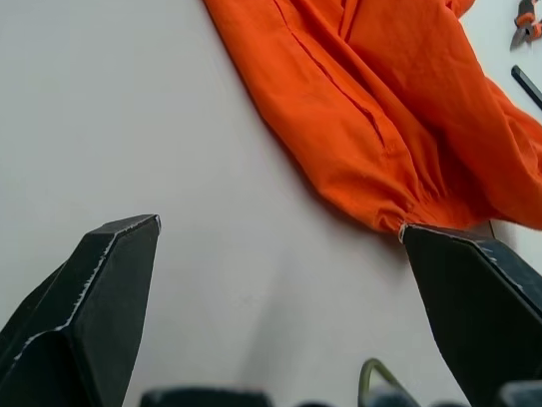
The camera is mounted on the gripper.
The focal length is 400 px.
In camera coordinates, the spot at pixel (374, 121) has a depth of 24.2cm.
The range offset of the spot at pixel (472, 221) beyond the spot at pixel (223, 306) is 10.6cm.
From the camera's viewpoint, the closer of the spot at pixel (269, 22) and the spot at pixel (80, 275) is the spot at pixel (80, 275).
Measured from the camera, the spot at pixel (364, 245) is 23.7cm away.
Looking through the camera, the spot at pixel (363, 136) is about 23.1cm away.
